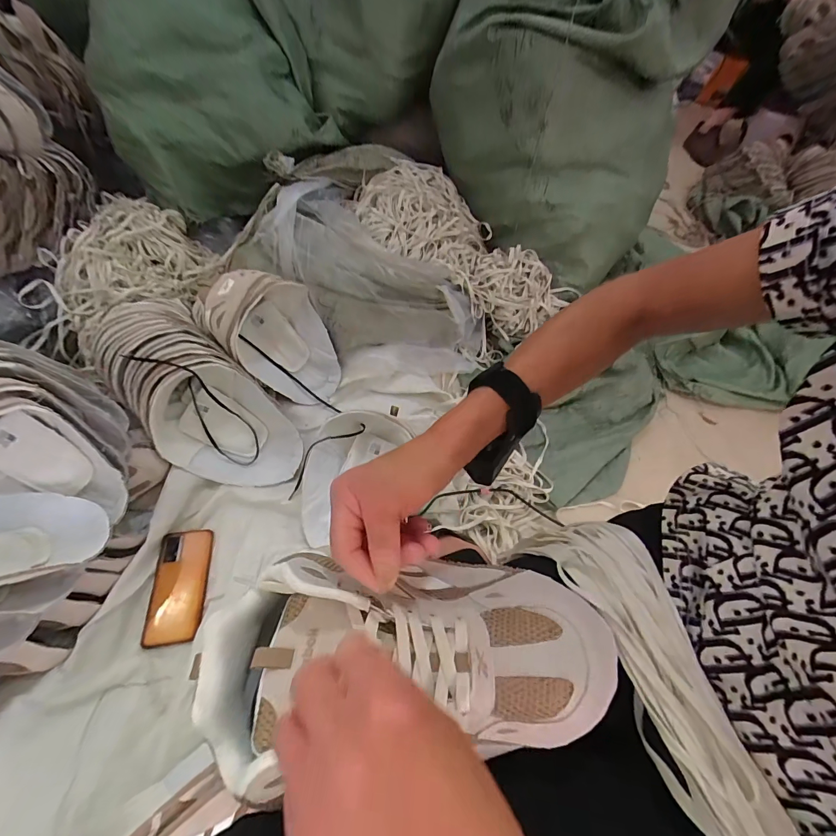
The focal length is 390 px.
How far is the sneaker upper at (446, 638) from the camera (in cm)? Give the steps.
Edge pixels: (192, 717), (612, 633)
True span ~ 28.3 cm
Span in the image = sqrt((612 - 192)**2 + (717 - 633)**2) = 428 px
Depth = focal length * true span / span in the image = 390 * 28.3 / 428 = 25.8 cm
